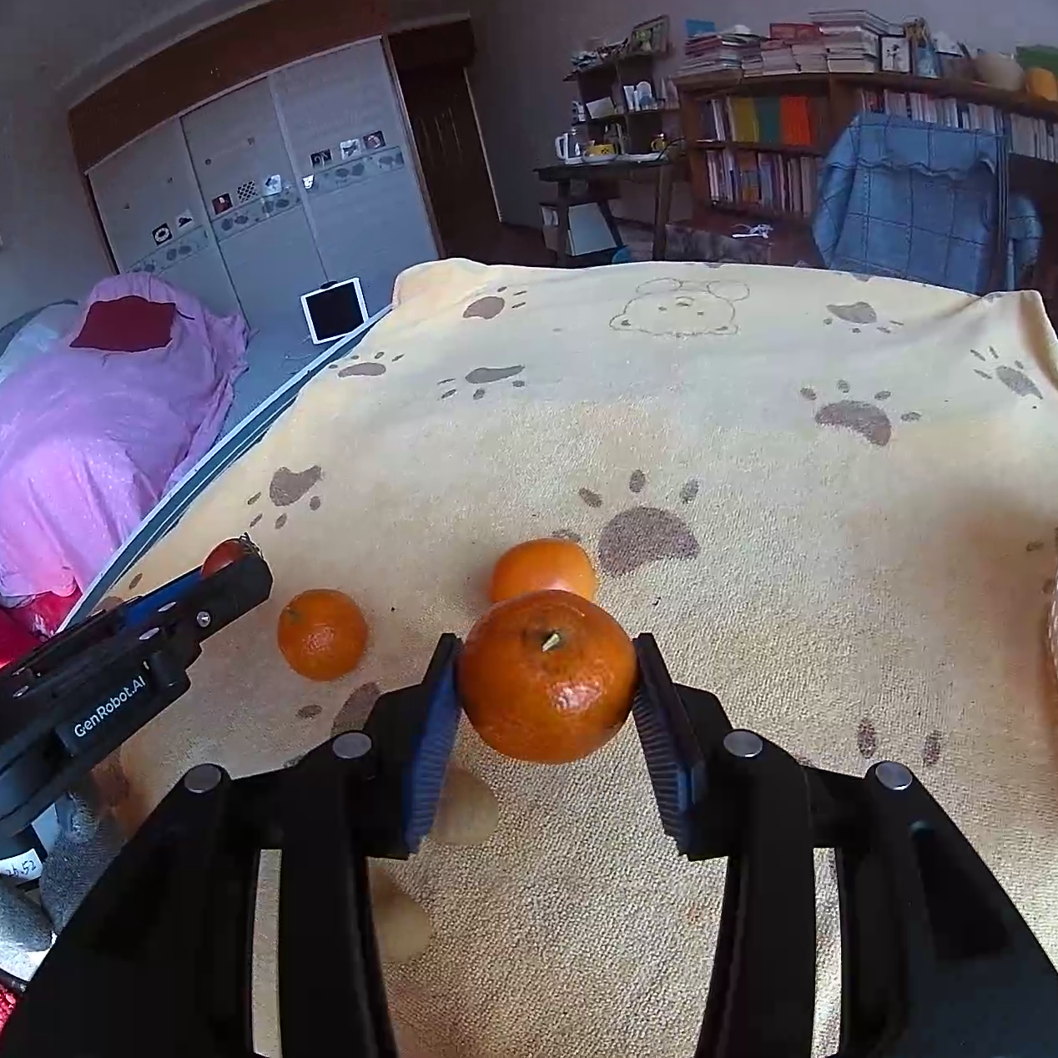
(1) How much jaw opening does the large orange at <546, 672> require, in m? Use a full sentence.
Solution: For the large orange at <546, 672>, the width is 0.037 m.
(2) What's the range from the camera to the tangerine at <546, 562>, in m? Use a full sentence.
Solution: The depth of the tangerine at <546, 562> is 0.188 m.
(3) Depth reading at the red tomato at <230, 551>, in m? Use a full sentence.
Solution: The distance from the camera to the red tomato at <230, 551> is 0.178 m.
(4) If you measured straight from the tangerine at <546, 562> to the large orange at <546, 672> with a ruler, what would you get, in m? Use a full sentence.
Solution: The Euclidean distance from the tangerine at <546, 562> to the large orange at <546, 672> measures 0.092 m.
